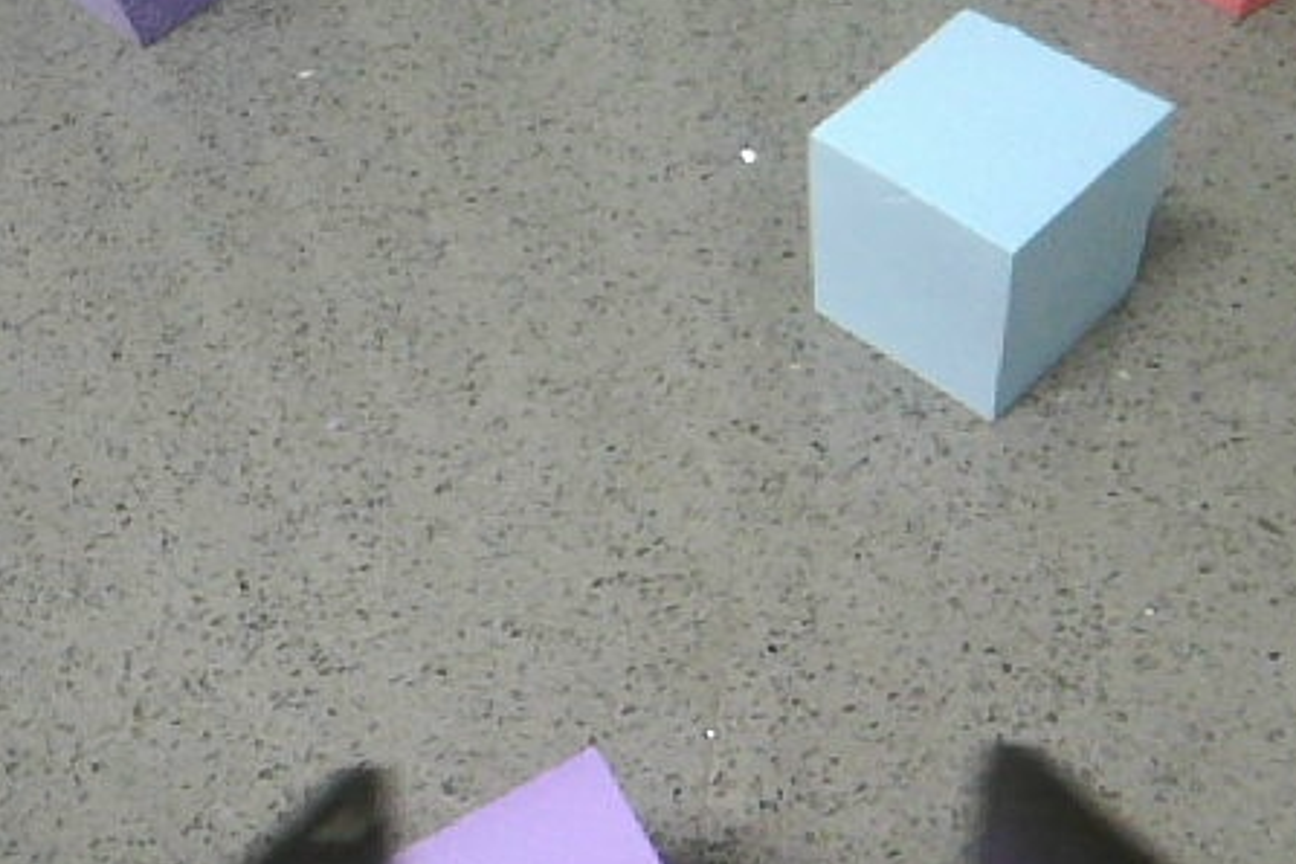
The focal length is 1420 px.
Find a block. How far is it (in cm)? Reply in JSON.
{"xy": [990, 181], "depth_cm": 32.0}
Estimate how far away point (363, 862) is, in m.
0.10
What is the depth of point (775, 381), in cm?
36.9
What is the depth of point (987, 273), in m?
0.32
